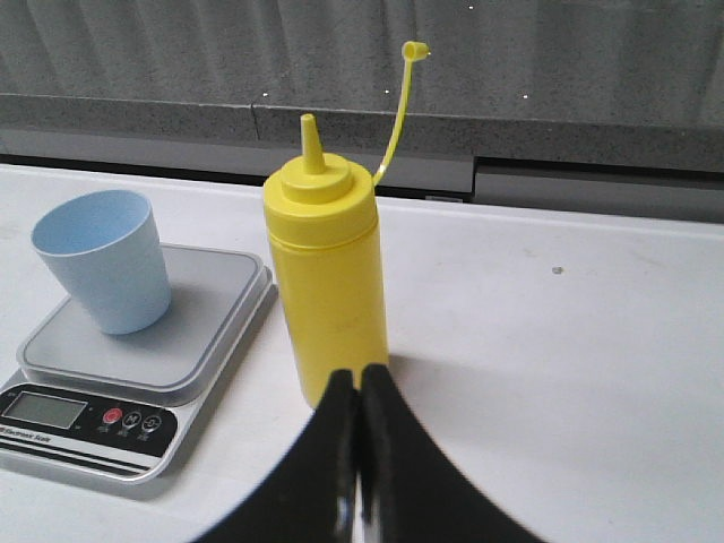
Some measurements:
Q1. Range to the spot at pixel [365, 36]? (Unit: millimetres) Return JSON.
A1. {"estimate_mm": 709}

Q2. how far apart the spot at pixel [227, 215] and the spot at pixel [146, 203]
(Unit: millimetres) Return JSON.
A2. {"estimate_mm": 203}

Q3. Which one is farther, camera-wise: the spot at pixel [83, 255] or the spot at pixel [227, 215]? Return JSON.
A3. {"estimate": "spot at pixel [227, 215]"}

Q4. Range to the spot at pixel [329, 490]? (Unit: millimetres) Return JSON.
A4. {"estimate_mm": 71}

